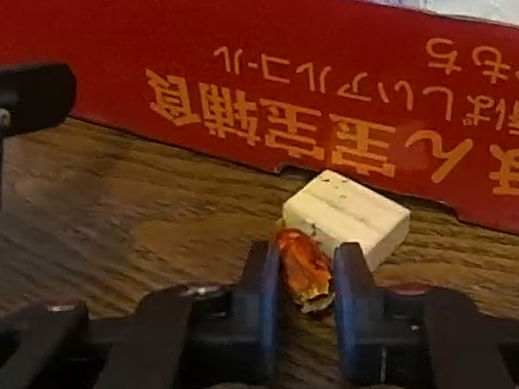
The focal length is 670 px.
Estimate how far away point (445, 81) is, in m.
0.170
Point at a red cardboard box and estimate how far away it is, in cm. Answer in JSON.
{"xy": [484, 116], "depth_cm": 17.1}
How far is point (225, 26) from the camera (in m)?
0.190
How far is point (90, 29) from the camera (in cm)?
21.7
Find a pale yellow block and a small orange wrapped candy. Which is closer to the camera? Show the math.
Pale yellow block: pixel (347, 212), depth ≈ 18.8 cm
Small orange wrapped candy: pixel (305, 266), depth ≈ 16.6 cm
Compare the depths: 16.6 < 18.8
Closer: small orange wrapped candy
